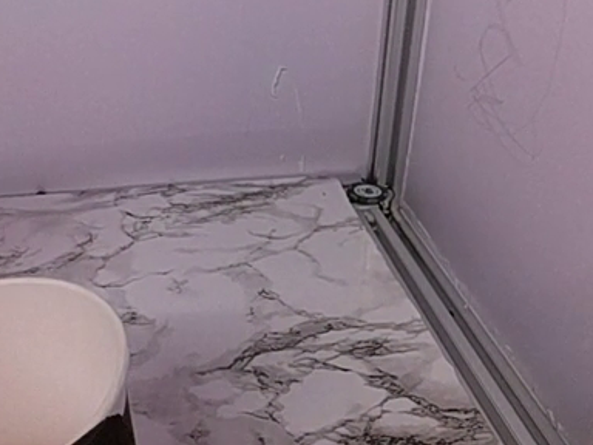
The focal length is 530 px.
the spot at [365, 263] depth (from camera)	38.1 centimeters.
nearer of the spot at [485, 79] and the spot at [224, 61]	The spot at [485, 79].
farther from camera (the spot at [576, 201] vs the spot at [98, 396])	The spot at [576, 201].
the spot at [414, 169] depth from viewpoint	50.2 centimeters.
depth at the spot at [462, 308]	36.3 centimeters.
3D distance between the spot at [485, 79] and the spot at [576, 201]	13.0 centimeters.
